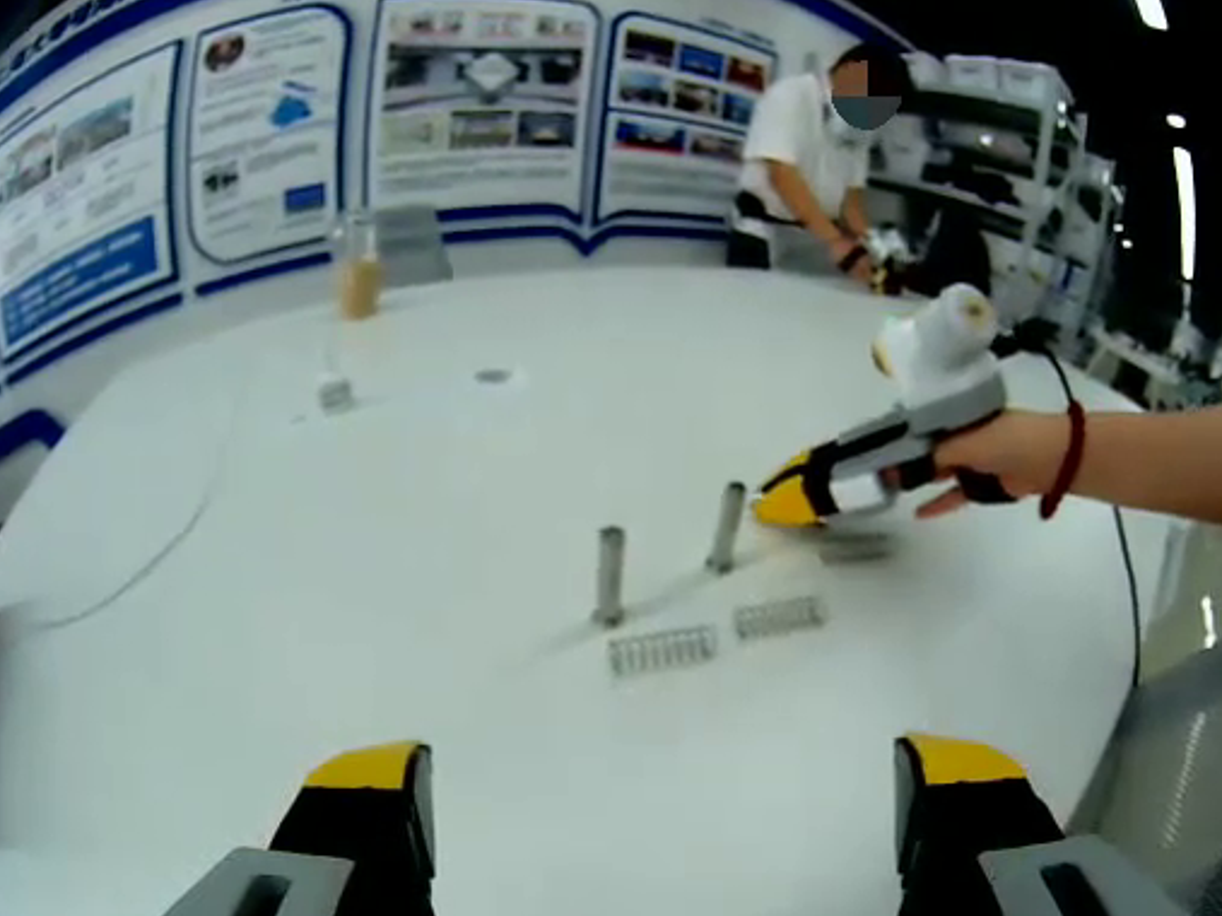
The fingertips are 0.092 m off the work surface.
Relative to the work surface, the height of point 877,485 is 0.068 m.
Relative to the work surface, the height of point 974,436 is 0.111 m.
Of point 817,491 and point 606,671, point 606,671 is lower.
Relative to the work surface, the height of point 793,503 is 0.030 m.
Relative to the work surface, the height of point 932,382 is 0.133 m.
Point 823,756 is 0.000 m above the work surface.
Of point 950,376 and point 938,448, point 938,448 is lower.
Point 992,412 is 0.125 m above the work surface.
